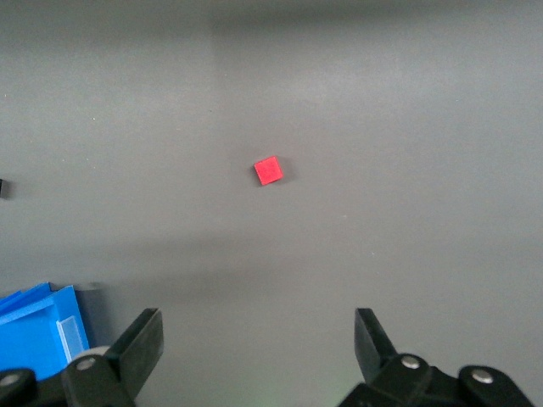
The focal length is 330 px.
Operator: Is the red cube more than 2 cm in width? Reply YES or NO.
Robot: YES
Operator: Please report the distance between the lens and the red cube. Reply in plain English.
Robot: The picture puts the red cube at a depth of 54.7 cm.
